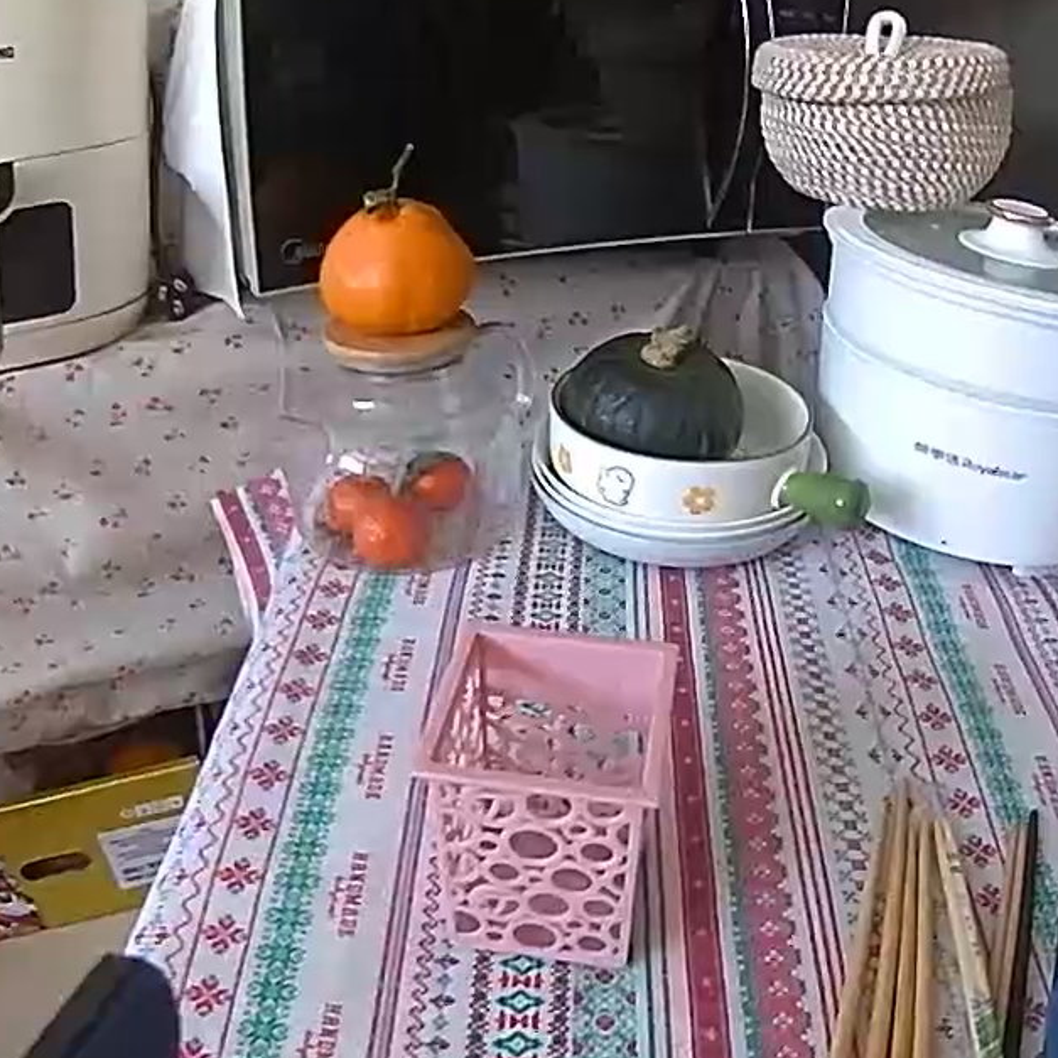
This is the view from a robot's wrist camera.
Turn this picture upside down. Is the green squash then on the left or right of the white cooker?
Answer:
right
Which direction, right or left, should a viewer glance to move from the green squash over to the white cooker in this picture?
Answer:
right
